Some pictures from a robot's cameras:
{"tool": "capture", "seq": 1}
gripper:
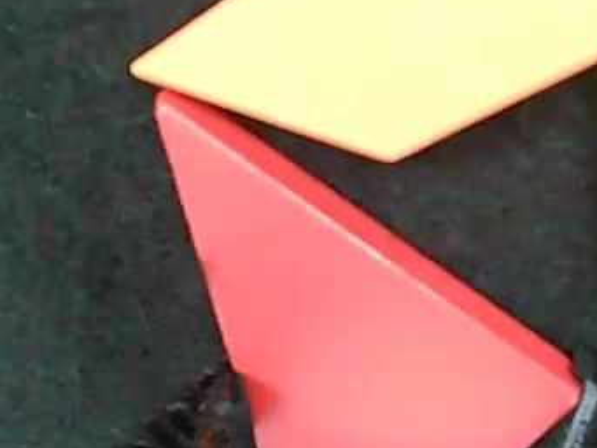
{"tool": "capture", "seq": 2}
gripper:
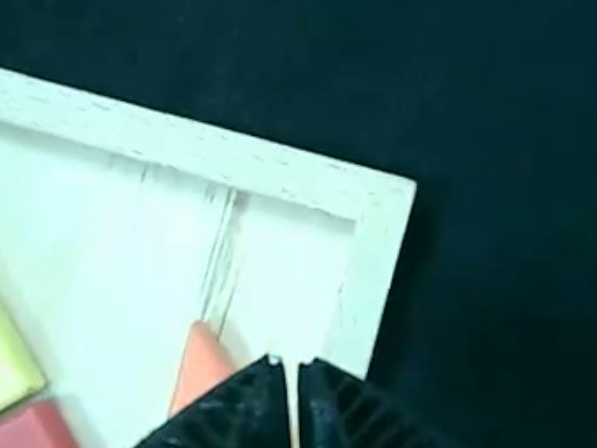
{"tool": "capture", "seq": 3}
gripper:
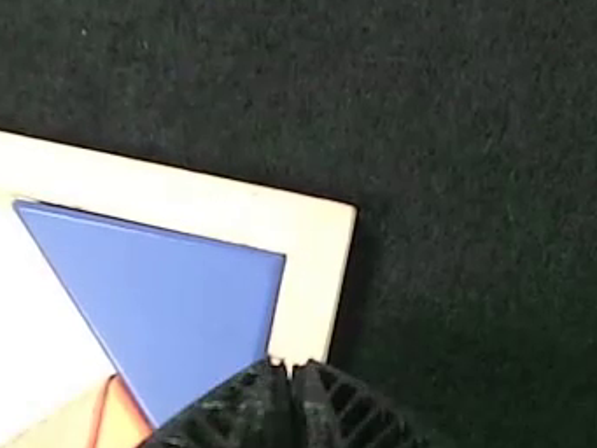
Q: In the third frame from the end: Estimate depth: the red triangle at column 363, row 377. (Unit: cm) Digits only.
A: 11.3
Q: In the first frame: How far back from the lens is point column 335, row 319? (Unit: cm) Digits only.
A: 11.0
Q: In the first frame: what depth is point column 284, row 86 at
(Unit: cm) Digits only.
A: 9.6
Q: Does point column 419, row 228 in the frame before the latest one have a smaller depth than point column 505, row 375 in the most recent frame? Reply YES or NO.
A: NO
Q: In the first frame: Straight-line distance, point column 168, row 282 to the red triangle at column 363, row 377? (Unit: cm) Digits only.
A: 3.1
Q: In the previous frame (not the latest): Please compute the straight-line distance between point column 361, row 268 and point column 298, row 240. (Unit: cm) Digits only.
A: 1.5
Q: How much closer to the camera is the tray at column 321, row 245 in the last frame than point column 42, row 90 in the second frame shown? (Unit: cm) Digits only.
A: 2.8
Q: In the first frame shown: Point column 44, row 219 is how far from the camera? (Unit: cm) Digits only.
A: 11.5
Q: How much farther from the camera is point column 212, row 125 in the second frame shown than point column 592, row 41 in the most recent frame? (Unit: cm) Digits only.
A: 2.4
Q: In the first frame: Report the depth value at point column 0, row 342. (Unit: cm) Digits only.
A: 12.5
